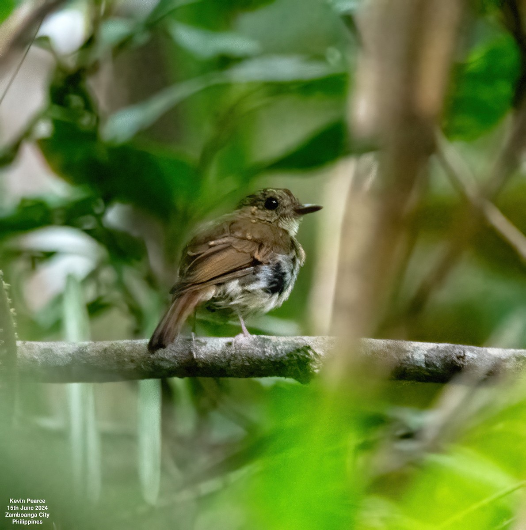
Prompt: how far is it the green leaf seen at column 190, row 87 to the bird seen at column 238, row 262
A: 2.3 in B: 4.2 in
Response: B

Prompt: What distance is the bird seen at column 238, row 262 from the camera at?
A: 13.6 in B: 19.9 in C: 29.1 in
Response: B

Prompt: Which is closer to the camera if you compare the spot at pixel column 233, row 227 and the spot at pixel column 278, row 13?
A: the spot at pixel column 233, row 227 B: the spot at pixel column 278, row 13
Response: A

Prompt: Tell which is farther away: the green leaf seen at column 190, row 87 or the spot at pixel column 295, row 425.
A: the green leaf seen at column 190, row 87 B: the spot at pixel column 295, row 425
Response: A

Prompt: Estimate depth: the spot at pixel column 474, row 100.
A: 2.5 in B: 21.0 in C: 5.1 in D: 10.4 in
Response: B

